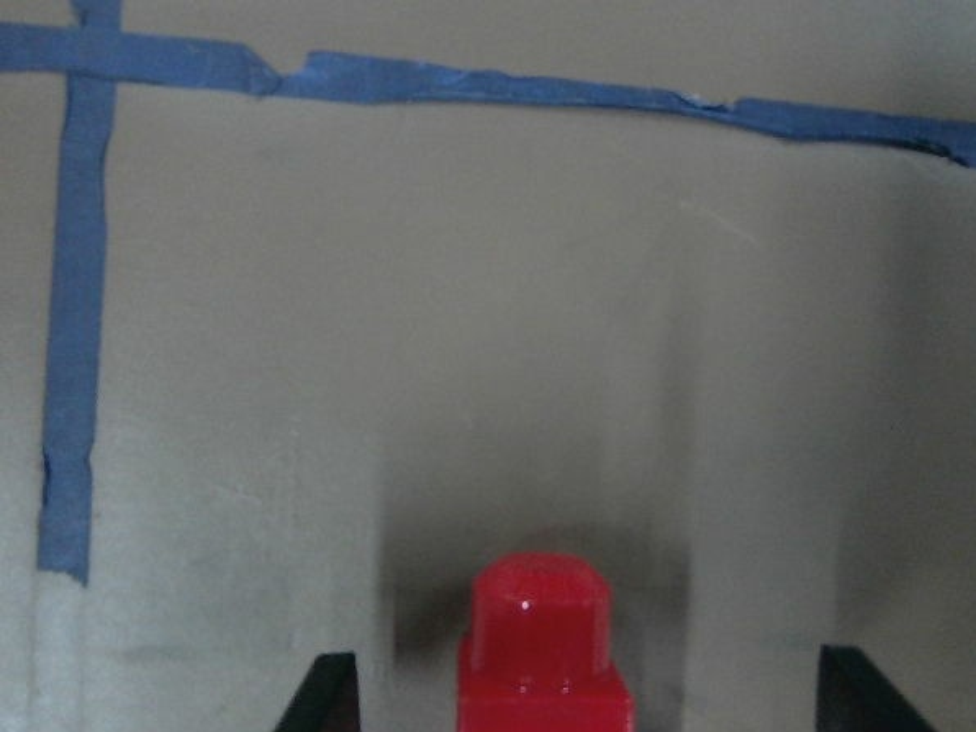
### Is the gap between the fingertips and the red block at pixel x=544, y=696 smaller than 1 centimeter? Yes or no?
no

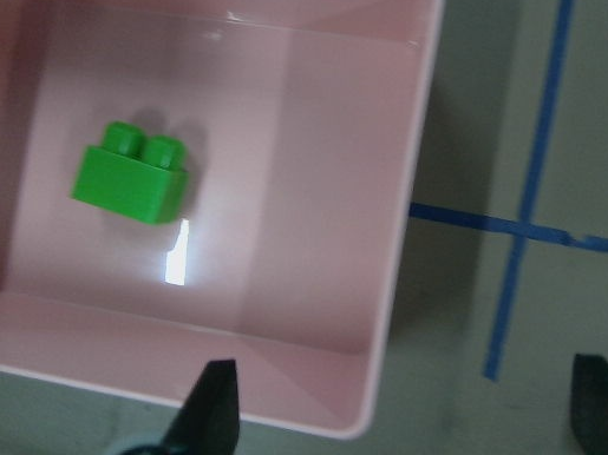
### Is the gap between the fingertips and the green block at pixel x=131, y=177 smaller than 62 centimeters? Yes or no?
yes

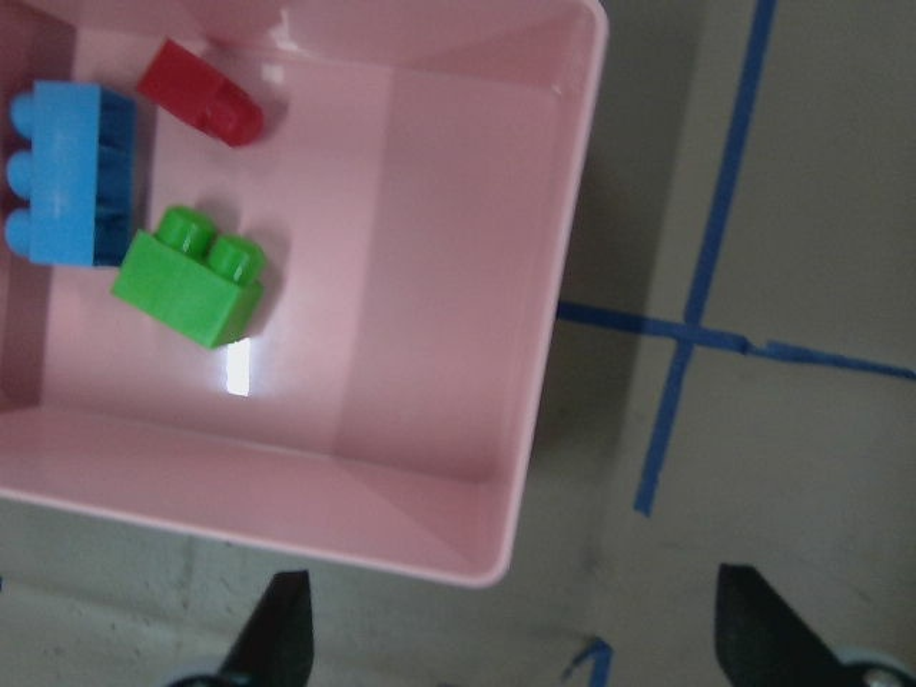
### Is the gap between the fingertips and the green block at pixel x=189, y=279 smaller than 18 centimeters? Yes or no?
no

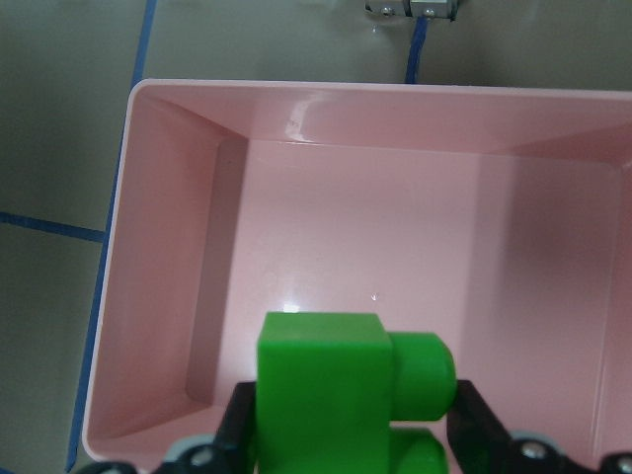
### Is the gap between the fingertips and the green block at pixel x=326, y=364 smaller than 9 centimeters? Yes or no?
yes

